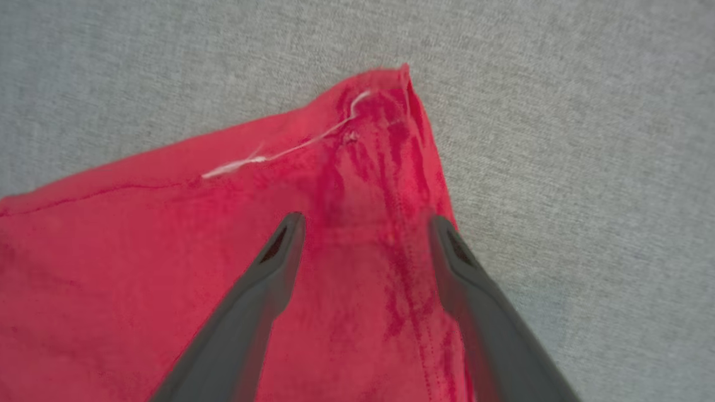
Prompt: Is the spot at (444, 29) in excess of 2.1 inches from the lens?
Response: Yes.

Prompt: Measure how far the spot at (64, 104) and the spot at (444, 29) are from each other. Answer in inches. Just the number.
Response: 6.3

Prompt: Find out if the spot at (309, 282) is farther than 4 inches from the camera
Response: Yes.

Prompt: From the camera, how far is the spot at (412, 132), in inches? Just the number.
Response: 4.5

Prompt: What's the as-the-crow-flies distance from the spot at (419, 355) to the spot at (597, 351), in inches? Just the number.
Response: 3.1

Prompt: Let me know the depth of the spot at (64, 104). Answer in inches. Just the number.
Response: 4.9

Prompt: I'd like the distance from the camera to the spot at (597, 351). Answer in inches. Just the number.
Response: 5.3

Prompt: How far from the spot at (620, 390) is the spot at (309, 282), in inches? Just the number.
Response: 5.8

